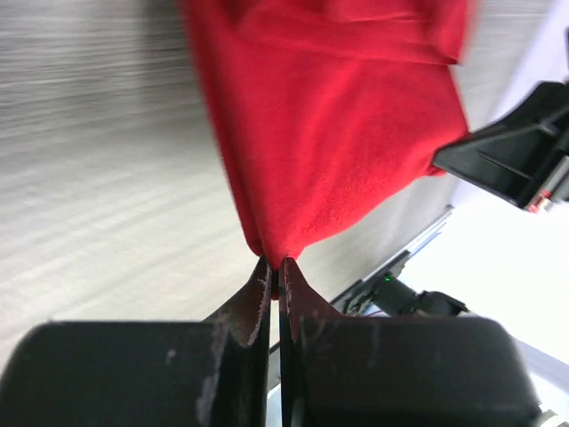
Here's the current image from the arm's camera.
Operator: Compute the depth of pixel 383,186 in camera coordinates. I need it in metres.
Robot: 0.224 m
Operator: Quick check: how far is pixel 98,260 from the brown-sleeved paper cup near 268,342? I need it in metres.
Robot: no brown-sleeved paper cup in this image
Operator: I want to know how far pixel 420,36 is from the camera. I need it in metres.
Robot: 0.244 m
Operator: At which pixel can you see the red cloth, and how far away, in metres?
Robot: 339,142, 0.193 m
